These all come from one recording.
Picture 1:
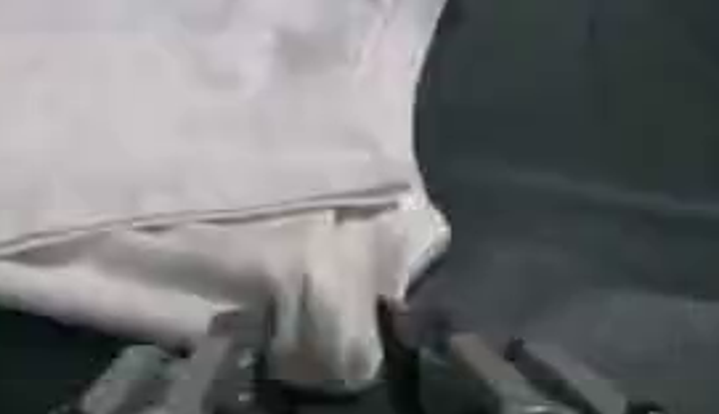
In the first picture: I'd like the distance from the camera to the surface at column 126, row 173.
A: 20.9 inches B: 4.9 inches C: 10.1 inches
C
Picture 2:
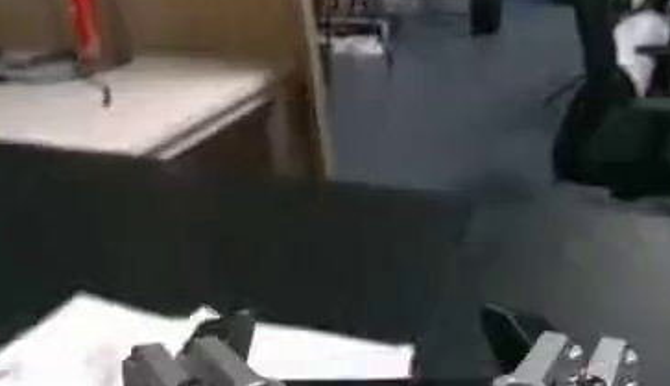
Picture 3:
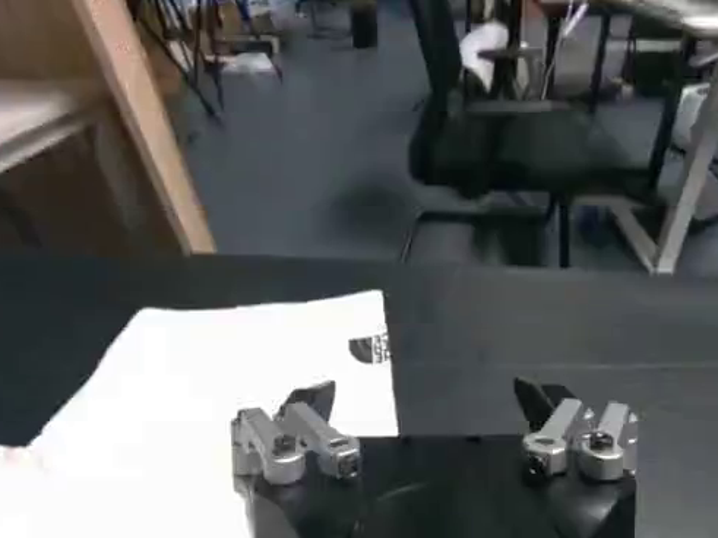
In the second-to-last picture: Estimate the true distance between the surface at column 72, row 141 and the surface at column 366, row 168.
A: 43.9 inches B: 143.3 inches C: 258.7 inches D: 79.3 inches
D
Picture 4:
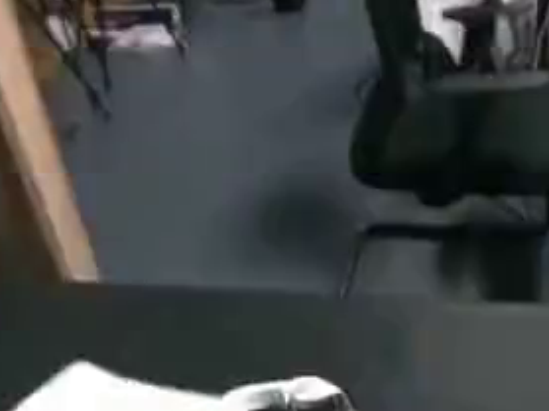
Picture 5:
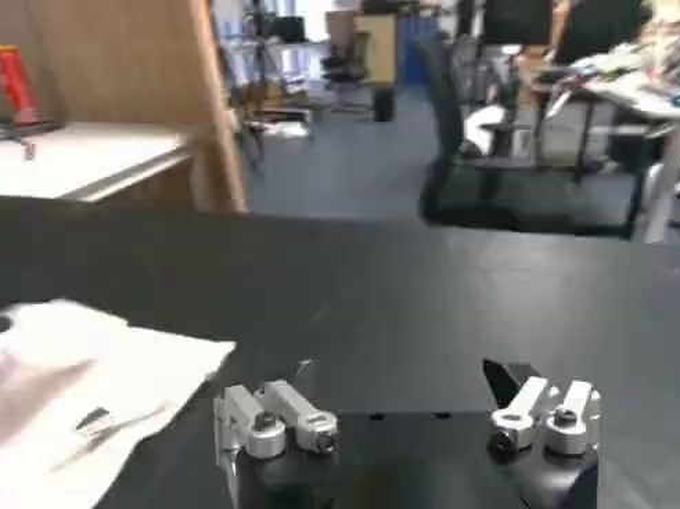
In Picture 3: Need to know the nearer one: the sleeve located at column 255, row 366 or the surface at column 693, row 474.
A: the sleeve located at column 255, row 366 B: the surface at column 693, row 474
B
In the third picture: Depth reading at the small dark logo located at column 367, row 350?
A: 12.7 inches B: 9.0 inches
A
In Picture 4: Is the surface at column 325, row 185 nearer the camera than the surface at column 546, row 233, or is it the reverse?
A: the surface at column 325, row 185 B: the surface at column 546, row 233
B
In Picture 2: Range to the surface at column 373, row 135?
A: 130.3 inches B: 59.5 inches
A
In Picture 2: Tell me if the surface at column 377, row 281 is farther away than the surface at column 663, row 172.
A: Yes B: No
B
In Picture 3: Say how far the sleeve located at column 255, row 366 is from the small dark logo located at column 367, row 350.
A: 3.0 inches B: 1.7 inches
A
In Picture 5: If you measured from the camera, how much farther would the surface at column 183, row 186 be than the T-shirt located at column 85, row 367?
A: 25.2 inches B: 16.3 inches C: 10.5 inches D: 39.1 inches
D
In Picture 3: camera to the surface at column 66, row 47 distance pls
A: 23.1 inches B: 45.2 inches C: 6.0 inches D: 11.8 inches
B
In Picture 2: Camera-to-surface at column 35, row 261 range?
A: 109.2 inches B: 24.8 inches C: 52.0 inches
B
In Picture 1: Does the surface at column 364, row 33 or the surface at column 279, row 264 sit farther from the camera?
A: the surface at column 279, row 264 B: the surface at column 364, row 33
B
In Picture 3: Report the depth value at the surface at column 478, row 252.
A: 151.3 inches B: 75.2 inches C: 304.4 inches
B
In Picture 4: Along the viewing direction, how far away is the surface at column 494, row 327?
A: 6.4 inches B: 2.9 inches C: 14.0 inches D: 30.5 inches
C
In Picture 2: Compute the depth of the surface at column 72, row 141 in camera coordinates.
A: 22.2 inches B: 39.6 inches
B
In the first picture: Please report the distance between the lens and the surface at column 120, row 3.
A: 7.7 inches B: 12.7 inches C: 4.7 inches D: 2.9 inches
B
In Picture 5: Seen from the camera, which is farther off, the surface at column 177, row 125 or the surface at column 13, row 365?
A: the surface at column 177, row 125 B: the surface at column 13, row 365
A
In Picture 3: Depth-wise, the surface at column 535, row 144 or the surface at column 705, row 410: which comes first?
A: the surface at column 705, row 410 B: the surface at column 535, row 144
A
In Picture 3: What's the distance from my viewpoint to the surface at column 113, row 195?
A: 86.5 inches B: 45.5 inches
B
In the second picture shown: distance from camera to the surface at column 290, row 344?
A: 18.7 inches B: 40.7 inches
A
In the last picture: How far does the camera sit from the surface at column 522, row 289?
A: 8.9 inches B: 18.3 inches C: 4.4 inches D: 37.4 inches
B
